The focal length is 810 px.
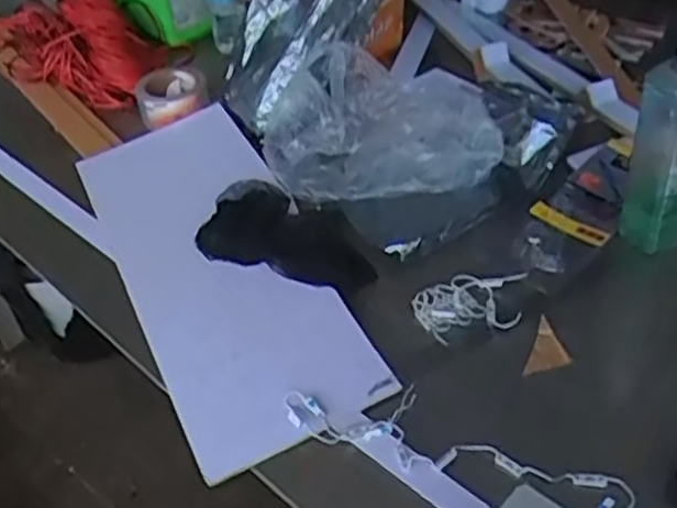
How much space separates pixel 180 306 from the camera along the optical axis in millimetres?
858

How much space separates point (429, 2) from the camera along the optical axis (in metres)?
1.287

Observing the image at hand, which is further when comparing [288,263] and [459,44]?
[459,44]

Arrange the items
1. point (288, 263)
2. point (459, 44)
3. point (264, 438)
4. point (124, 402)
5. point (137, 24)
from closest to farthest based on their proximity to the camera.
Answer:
point (264, 438)
point (288, 263)
point (459, 44)
point (137, 24)
point (124, 402)

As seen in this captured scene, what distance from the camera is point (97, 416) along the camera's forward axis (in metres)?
1.792

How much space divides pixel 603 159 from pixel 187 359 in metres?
0.579

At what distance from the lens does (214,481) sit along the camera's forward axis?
2.407 ft

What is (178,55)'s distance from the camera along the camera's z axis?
4.254 ft

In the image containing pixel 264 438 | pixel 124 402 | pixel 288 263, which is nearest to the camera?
pixel 264 438

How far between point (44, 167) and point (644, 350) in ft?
2.632

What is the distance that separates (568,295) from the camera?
85.9 cm

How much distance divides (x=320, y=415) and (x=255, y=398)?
2.91 inches

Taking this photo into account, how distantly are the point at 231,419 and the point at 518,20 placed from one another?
2.619 feet

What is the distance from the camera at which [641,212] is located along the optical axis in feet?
2.840

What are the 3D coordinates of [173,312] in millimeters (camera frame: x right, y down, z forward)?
(-175, 62, 856)

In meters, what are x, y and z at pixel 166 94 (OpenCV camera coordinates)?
(-0.251, -0.233, 1.180)

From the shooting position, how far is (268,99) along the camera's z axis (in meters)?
1.053

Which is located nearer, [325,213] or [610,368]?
[610,368]

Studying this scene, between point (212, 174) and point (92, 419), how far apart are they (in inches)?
38.04

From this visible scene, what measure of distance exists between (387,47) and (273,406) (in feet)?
2.209

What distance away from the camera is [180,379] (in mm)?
804

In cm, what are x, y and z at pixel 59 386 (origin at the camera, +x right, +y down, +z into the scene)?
(-62.8, 29.9, 182.9)

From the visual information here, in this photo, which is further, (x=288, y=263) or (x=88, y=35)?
(x=88, y=35)
